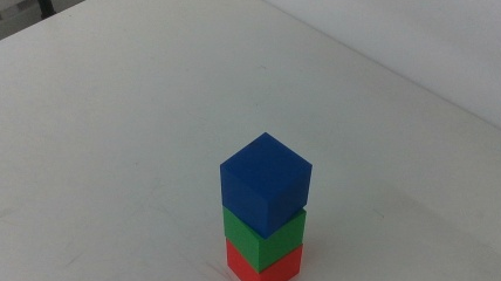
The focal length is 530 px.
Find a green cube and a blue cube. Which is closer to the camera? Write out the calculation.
Green cube: at (262, 252), depth ~ 43.2 cm
Blue cube: at (265, 173), depth ~ 38.7 cm
Comparison: 38.7 < 43.2
Closer to the camera: blue cube
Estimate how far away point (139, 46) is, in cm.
70.3
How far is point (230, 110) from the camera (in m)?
0.64
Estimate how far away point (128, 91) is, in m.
0.65
